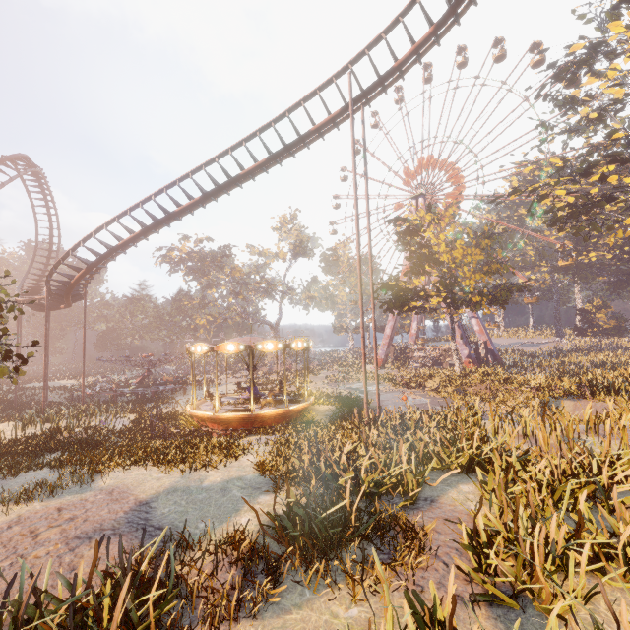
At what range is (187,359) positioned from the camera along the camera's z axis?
242 ft

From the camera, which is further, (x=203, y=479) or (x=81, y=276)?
(x=81, y=276)

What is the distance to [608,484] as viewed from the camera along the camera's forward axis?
6516mm

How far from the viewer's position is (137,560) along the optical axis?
5188mm

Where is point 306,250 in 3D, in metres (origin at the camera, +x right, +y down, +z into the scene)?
(-1.92, -14.79, 72.25)

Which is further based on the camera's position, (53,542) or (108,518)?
(108,518)

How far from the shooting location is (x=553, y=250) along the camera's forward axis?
57000 mm

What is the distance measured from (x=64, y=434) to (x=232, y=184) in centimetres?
1579

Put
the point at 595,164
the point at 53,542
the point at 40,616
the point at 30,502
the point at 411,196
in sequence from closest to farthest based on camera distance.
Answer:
the point at 40,616 → the point at 53,542 → the point at 30,502 → the point at 595,164 → the point at 411,196

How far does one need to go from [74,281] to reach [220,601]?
2223cm

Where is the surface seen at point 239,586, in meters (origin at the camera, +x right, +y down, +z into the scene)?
(-1.08, 3.89, 4.52)

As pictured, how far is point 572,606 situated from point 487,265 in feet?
100

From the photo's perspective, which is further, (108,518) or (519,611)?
(108,518)

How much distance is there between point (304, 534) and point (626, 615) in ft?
14.6

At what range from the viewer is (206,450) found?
1123cm

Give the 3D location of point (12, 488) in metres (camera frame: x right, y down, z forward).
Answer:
(-8.40, 4.82, 8.74)

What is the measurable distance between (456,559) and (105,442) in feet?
56.2

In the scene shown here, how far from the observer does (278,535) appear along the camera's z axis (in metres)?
5.73

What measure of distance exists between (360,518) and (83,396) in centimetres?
2364

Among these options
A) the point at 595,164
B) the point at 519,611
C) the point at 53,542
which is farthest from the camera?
the point at 595,164

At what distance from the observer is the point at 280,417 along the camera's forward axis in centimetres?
1744

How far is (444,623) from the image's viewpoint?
3.75 meters

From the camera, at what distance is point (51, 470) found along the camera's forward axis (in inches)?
402
